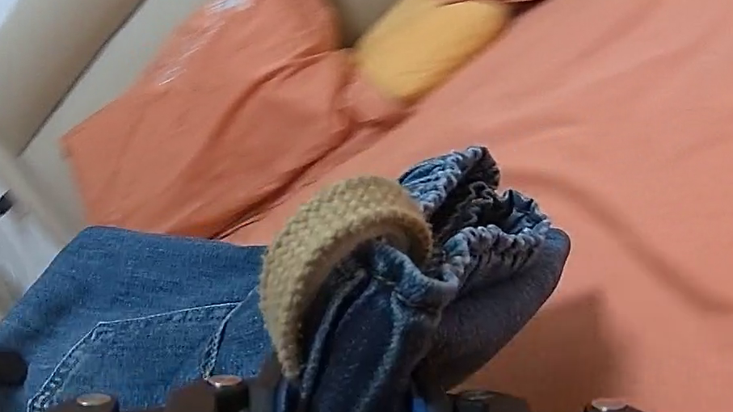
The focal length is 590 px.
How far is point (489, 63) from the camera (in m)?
0.672
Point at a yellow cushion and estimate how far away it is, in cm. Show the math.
Pixel: (423, 39)
Edges: (371, 83), (469, 0)
Span in pixels = √((469 − 371)² + (83 − 0)²) = 128 px
True span ≈ 17.6 cm
Depth = focal length × true span / span in pixels = 590 × 17.6 / 128 = 81.1 cm
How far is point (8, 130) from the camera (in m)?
1.320
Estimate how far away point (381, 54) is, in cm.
81.9
